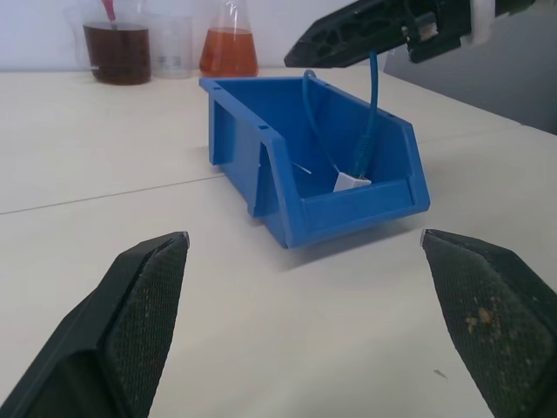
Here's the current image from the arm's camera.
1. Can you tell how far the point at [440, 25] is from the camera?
7 in
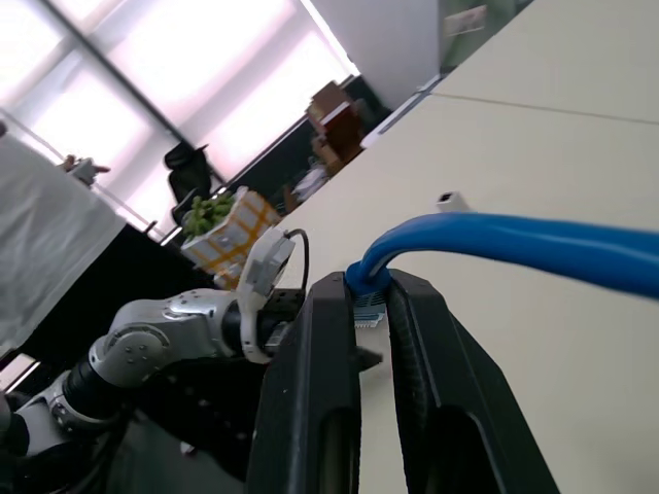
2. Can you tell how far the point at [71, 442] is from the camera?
15 in
